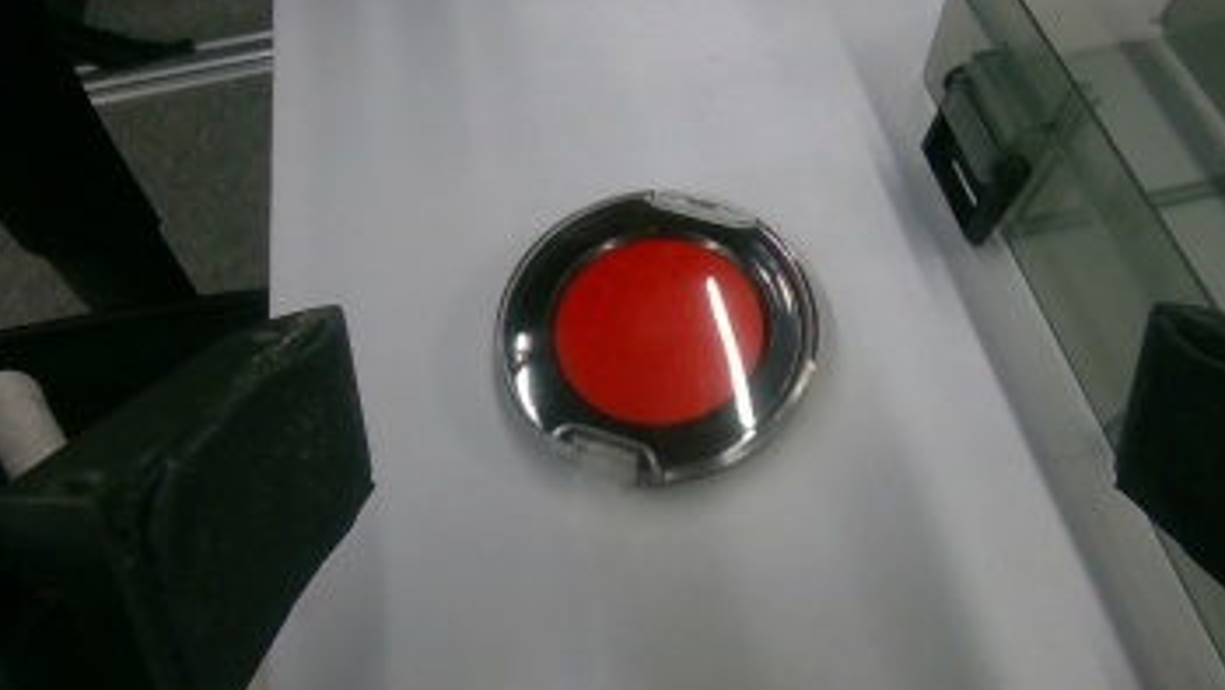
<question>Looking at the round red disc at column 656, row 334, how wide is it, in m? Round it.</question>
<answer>0.04 m.</answer>
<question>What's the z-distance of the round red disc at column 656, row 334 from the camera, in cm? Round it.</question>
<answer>15 cm.</answer>
